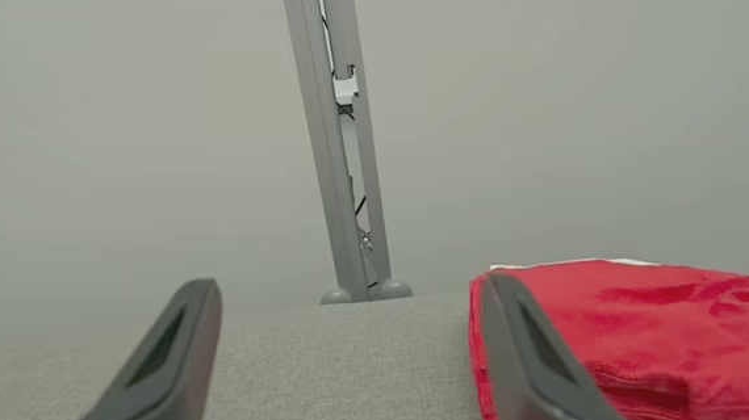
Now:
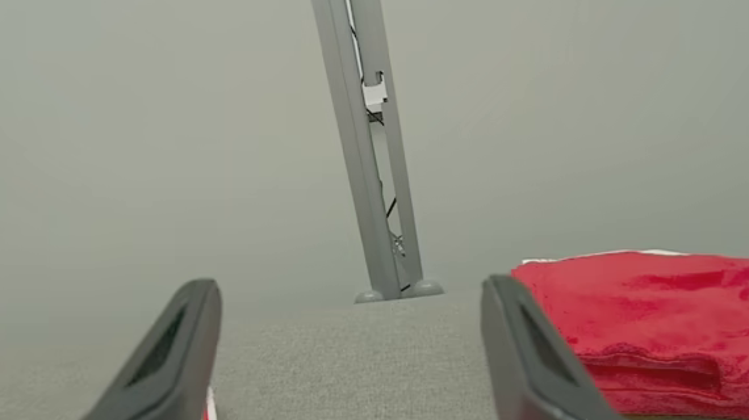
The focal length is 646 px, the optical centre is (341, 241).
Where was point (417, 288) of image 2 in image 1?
[384, 287]
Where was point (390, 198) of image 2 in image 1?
[360, 195]
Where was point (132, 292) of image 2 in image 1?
[90, 285]
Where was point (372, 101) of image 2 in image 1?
[342, 94]
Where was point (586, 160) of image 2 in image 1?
[558, 162]
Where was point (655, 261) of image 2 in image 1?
[624, 272]
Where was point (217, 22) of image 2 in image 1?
[183, 9]
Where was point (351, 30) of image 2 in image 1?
[322, 20]
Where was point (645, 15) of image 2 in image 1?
[621, 16]
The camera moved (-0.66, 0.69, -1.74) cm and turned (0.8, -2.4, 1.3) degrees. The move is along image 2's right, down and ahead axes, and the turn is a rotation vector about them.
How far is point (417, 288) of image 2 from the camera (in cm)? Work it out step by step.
Match in image 1: (384, 287)
Lens distortion: small
Without the rotation = (384, 287) rotated by (-0.8, 2.4, -1.3) degrees = (412, 295)
Shift in y = 295 − 288 = 7 px, too small to triangulate
Depth by eye ≈ 80.2 cm
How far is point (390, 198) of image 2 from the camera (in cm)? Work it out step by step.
Match in image 1: (360, 195)
Lens distortion: small
Without the rotation = (360, 195) rotated by (-0.8, 2.4, -1.3) degrees = (386, 203)
Shift in y = 203 − 198 = 5 px, too small to triangulate
Depth by eye ≈ 77.1 cm
